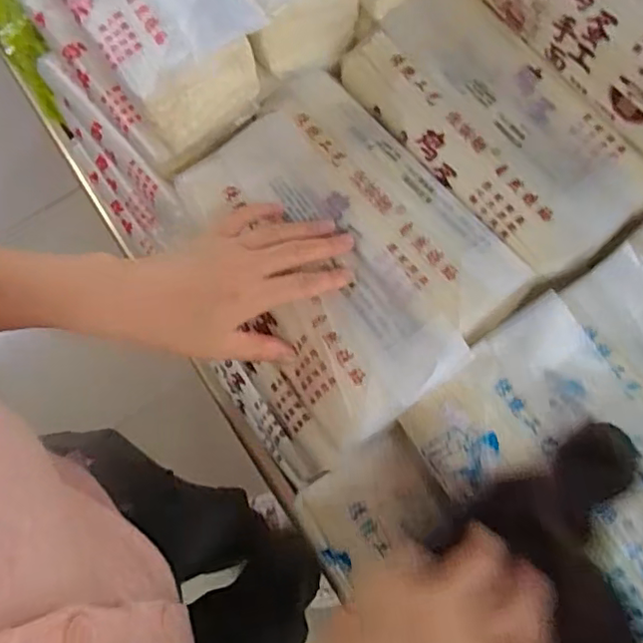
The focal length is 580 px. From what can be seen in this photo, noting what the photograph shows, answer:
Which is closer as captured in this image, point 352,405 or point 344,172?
point 352,405

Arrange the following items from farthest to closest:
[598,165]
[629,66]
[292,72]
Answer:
[292,72] > [598,165] > [629,66]

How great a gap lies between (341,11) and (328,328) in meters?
0.253

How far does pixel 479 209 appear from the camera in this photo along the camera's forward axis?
1.378 ft

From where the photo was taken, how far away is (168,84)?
1.333 ft

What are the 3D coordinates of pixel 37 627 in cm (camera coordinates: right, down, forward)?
(-9.0, 9.8, 20.4)

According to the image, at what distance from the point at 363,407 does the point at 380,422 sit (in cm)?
1.5

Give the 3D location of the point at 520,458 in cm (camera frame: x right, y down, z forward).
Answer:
(13.1, 8.8, 37.7)

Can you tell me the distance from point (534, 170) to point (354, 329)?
180 millimetres

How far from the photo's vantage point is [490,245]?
1.329 ft

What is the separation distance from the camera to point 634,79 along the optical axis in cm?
36.9

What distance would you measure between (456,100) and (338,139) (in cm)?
9.8

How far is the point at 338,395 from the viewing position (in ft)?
1.296

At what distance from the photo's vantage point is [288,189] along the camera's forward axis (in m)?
0.441

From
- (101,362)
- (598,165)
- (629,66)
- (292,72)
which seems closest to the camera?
(629,66)

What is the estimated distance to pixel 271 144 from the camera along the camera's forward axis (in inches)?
17.79

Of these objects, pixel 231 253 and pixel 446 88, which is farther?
pixel 446 88

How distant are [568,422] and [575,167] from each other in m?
0.186

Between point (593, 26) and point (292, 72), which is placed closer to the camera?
point (593, 26)

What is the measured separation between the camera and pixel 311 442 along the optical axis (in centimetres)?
46.5

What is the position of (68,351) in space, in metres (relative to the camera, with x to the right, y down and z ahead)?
(-0.605, 0.066, 1.477)

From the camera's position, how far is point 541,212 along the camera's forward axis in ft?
1.331

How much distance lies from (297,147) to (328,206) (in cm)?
5.6
